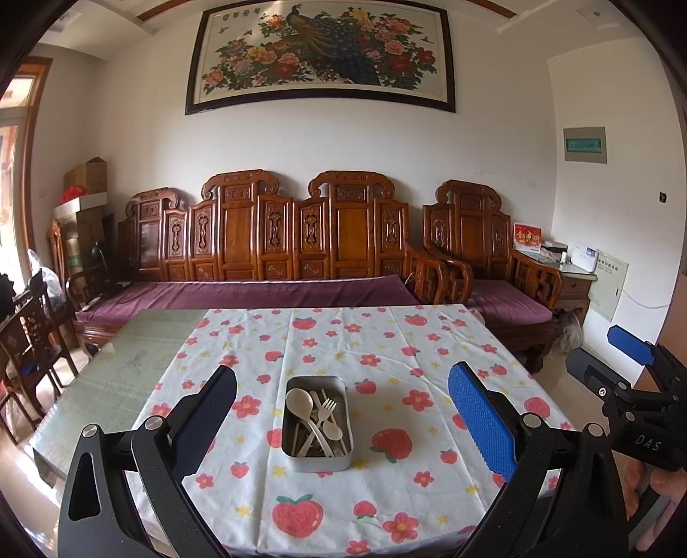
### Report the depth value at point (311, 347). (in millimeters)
737

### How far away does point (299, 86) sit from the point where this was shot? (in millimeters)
1252

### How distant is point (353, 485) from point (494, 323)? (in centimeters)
102.7

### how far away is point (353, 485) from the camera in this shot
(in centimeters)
35.6

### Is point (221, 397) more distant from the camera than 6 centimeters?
Yes.

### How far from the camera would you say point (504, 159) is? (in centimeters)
147.4

